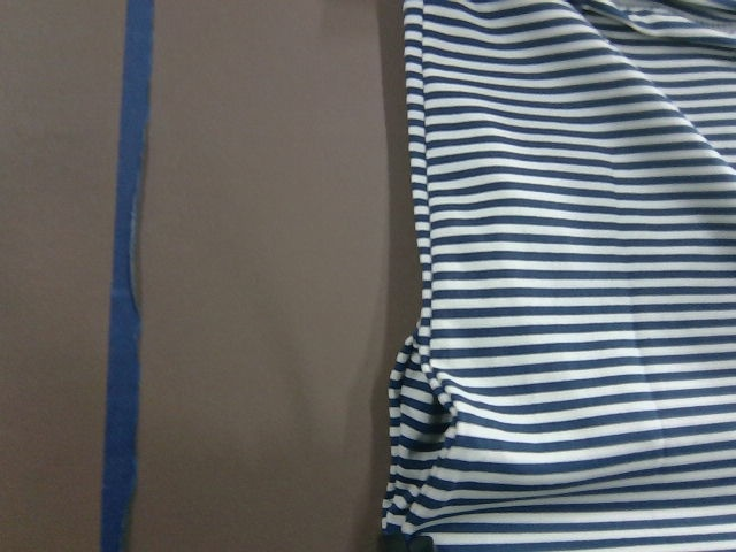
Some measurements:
Query: Let me know the depth of pixel (591,380). In centimetres, please. Answer in a sentence.
Result: From where the picture was taken, pixel (591,380) is about 19.4 centimetres away.
Query: Pixel (94,102): more than 30 centimetres from the lens or not?
Result: No
Query: how far pixel (94,102) from pixel (610,414)
In centimetres, please. Answer in a sentence.
Result: distance from pixel (94,102) to pixel (610,414) is roughly 21.5 centimetres
Query: What is the distance between the camera and pixel (424,207) (centimetres)? Answer in a sentence.
Result: From the lens, pixel (424,207) is about 20.0 centimetres away.
Query: At what distance from the camera does pixel (466,373) appear (centimetres)? Answer in a sentence.
Result: The depth of pixel (466,373) is 18.8 centimetres.
